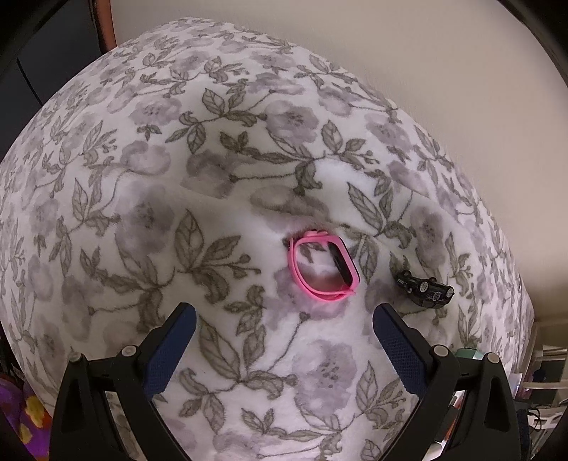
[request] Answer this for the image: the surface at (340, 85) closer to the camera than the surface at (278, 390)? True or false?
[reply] False.
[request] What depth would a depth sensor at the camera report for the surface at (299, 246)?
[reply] Depth: 186 mm.
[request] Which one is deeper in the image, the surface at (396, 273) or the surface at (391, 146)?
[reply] The surface at (391, 146) is further.
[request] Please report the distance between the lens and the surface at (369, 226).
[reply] Maybe 202 mm.
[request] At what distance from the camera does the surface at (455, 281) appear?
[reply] Approximately 211 mm.
